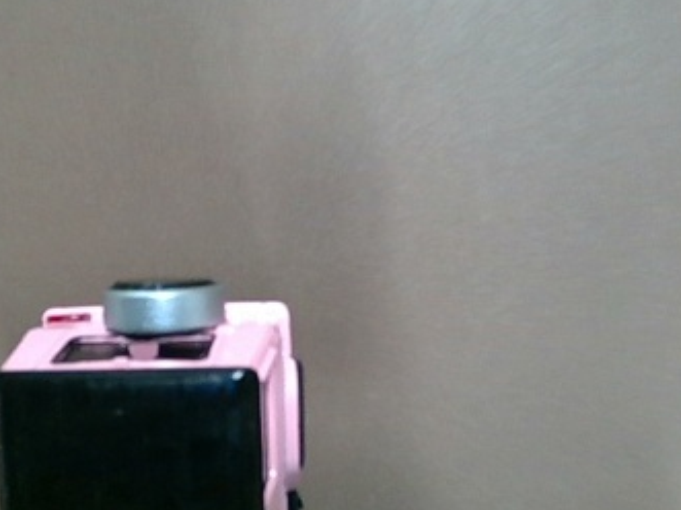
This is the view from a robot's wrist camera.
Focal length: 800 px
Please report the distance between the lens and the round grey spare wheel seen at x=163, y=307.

131 mm

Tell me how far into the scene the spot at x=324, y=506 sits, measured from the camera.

185 mm

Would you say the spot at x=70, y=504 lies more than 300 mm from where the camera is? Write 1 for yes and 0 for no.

0

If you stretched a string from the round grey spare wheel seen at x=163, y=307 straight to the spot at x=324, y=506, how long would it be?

78 mm

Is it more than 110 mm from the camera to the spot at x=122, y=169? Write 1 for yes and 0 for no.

1

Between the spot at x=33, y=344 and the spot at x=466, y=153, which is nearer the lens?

The spot at x=33, y=344

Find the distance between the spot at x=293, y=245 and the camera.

183 mm

